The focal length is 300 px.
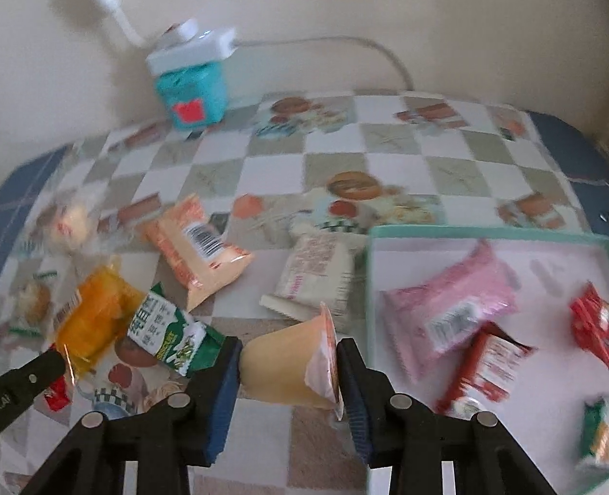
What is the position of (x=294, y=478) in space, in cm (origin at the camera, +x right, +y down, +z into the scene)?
(-0.4, 15.0, 15.1)

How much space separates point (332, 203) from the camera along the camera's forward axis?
274 mm

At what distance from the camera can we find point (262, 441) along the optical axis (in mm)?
167

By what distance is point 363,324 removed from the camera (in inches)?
8.24

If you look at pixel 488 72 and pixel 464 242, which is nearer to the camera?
pixel 464 242

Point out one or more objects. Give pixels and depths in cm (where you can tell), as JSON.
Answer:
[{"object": "tray", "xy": [370, 264], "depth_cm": 20.2}, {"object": "pink packet", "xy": [454, 308], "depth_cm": 16.8}, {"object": "white packet", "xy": [314, 276], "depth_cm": 21.4}, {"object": "dark red packet", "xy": [488, 365], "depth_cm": 15.4}, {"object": "bright red packet", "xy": [597, 324]}, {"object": "peach-coloured jelly cup", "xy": [292, 370], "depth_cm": 9.0}]

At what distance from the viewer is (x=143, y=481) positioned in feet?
0.133

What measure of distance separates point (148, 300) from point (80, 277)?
5.06 inches

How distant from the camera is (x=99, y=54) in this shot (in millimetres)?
308

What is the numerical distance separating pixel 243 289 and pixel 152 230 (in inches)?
3.93

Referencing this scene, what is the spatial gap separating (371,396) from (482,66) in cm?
49.2

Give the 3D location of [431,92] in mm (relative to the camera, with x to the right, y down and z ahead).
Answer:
(202, -245, 391)

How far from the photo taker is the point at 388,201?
270 mm

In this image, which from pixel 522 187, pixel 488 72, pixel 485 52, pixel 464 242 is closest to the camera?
pixel 464 242

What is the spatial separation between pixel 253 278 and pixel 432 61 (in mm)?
398

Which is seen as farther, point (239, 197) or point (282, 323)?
point (239, 197)

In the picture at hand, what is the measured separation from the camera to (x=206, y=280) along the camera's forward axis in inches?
8.27

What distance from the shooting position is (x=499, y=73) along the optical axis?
33.9 cm
